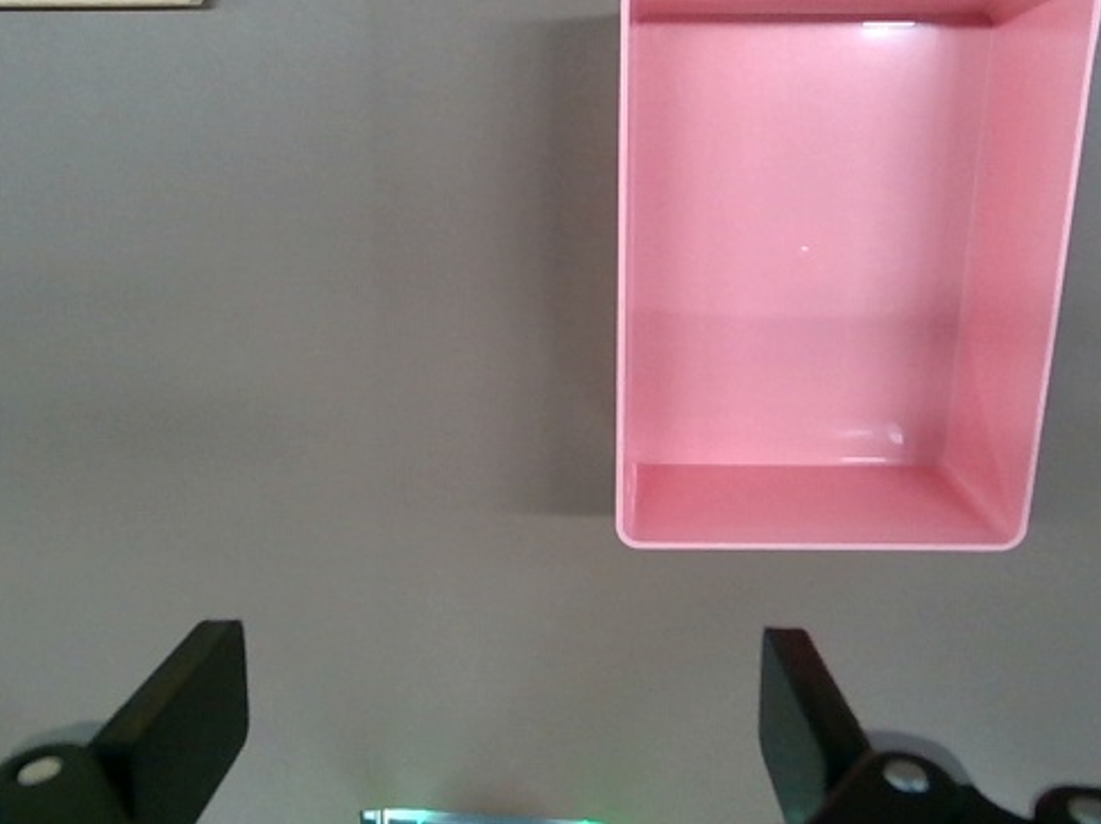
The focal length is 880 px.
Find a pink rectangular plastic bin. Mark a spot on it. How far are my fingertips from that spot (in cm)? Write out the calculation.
Where the fingertips would meet: pixel (512, 644), depth ≈ 16.4 cm
Pink rectangular plastic bin: pixel (848, 146), depth ≈ 55.2 cm
Ahead = object depth − fingertip depth = 55.2 − 16.4 = 38.8 cm
Right of the fingertips ≈ 18.7 cm
Down from the fingertips ≈ -17.3 cm
Total distance = √(ahead² + right² + down²) = √(38.8² + 18.7² + (-17.3)²) = 46.4 cm
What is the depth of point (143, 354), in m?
0.604
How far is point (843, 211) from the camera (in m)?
0.563
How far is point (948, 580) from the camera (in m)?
0.629
